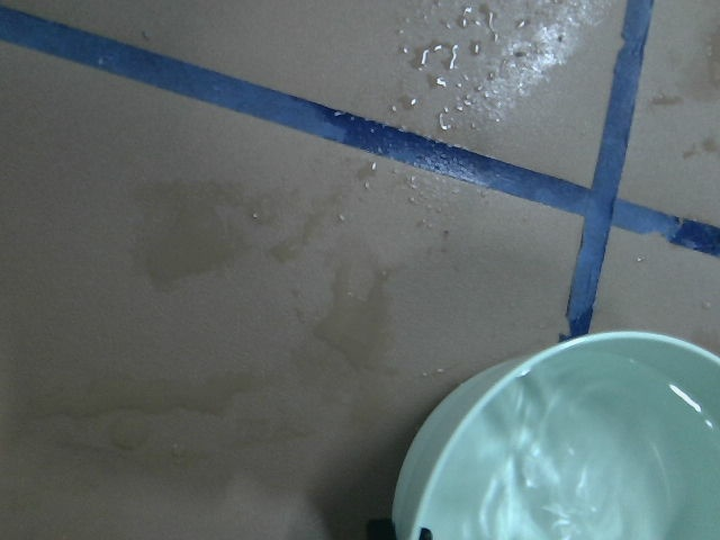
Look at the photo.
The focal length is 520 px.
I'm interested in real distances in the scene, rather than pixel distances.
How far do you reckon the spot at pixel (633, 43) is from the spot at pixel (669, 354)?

about 4.3 inches

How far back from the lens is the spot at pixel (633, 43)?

about 7.3 inches

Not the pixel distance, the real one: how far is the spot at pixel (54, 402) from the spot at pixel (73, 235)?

about 1.9 inches

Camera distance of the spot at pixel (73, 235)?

about 6.0 inches

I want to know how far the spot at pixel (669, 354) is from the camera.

about 6.4 inches

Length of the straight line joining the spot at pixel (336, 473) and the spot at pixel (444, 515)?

about 1.4 inches

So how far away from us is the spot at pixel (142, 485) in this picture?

about 6.0 inches

